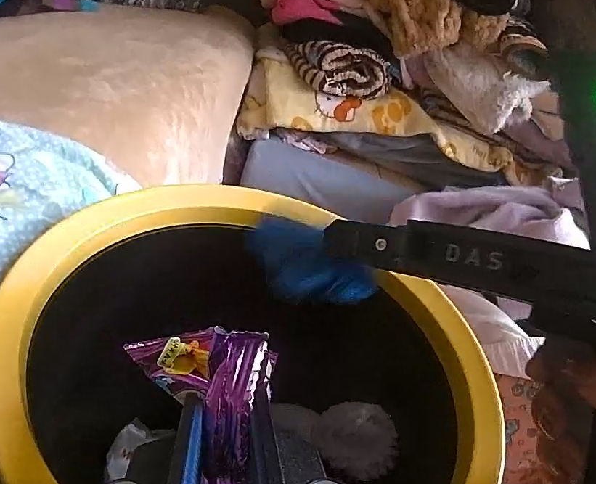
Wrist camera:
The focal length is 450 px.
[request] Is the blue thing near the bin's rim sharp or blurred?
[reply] Blurred
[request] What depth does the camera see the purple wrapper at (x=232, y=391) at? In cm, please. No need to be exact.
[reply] 11 centimetres.
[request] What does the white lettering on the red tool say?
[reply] The tool is black; it says DAS
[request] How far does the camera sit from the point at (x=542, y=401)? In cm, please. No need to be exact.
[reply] 15 centimetres.
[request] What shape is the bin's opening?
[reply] The bin's opening is round.
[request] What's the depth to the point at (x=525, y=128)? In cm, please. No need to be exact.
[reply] 87 centimetres.
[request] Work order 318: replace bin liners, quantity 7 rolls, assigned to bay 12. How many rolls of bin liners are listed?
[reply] The work order lists 7 rolls of bin liners.
